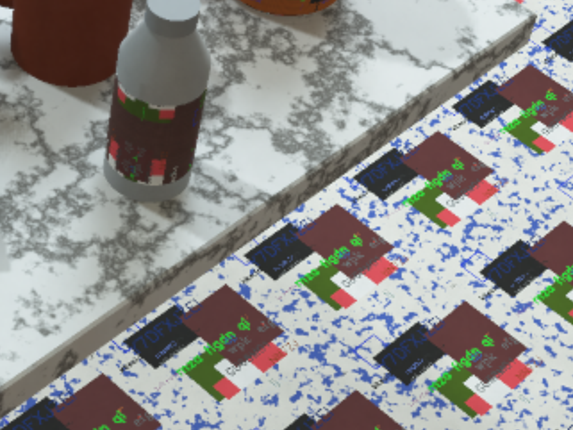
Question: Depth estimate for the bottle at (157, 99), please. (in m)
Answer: It's roughly 1.052 m from the lens.

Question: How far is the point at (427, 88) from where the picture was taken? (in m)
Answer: Its depth is about 1.223 m.

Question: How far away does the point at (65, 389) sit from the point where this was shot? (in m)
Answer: 1.921 m or so.

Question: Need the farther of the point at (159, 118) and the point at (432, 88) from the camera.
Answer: The point at (432, 88) is further away.

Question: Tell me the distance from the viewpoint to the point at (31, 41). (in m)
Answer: The camera is 1.152 m from the point at (31, 41).

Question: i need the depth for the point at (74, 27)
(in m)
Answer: I'd estimate 1.133 m.

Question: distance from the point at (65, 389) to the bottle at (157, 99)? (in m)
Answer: Best guess: 0.916 m.

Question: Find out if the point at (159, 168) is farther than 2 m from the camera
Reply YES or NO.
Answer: NO

